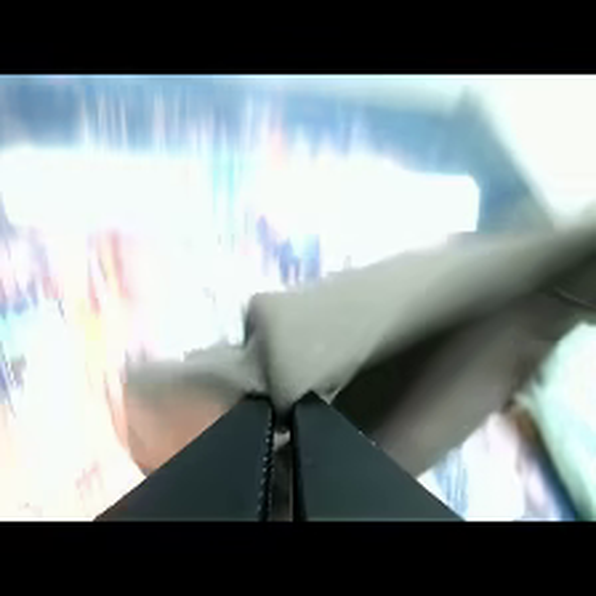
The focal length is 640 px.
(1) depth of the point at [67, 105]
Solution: Its depth is about 83.6 centimeters.
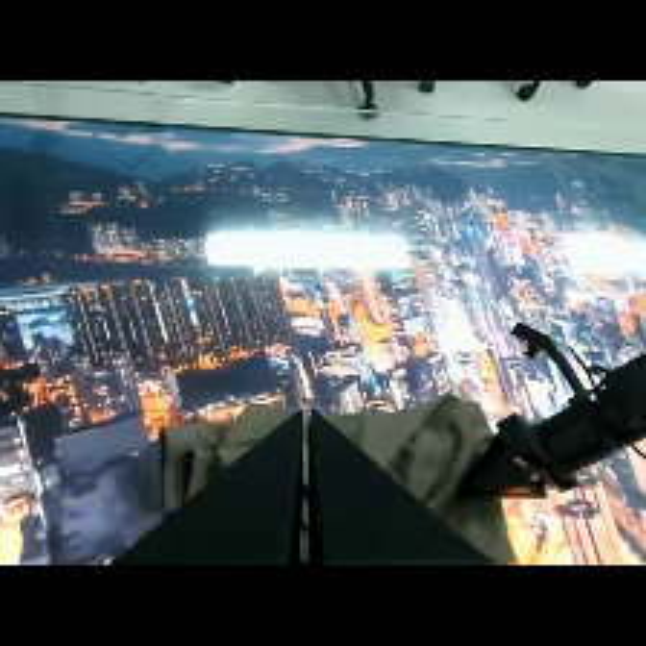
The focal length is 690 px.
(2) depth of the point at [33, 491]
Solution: Its depth is about 60.0 centimeters.
